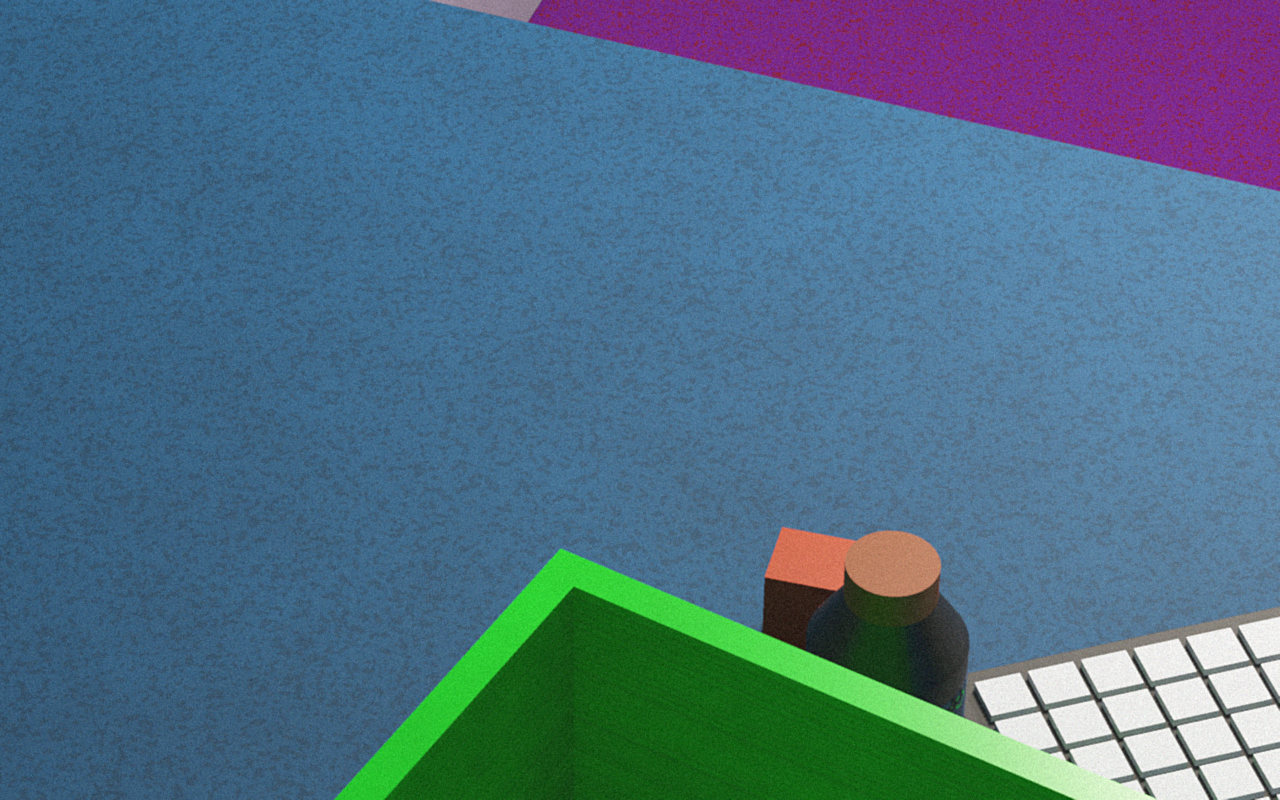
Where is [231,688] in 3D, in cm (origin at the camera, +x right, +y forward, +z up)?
(-13.8, 142.8, -9.7)

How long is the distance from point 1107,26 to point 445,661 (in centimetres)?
151.5

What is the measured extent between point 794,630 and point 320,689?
16.1 cm

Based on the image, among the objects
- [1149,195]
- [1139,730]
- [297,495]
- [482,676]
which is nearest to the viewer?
[482,676]

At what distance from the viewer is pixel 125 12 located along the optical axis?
1718 mm

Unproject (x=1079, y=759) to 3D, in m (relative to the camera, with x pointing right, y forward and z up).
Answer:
(0.144, 1.383, -0.117)

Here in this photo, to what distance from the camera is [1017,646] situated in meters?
1.45

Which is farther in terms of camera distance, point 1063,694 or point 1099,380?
point 1099,380

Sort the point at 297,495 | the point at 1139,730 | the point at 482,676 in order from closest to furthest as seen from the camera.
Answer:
the point at 482,676 < the point at 1139,730 < the point at 297,495

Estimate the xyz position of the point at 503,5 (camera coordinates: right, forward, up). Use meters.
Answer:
(-0.090, 2.797, 0.261)

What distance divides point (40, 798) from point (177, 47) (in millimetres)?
414

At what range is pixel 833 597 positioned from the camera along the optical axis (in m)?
1.34

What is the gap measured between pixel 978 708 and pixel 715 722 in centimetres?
20.3

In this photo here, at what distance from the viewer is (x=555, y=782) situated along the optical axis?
1262 millimetres

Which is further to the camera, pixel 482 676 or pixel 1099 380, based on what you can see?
pixel 1099 380

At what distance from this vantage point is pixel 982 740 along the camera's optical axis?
46.29 inches

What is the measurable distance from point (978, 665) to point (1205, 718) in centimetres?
8.3

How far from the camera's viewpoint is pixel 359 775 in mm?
1164

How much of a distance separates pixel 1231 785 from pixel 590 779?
23.2 centimetres

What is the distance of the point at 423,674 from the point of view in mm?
1434

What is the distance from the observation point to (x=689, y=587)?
1.47 meters

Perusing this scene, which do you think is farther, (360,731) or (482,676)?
(360,731)

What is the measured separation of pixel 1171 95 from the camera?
2.81 metres
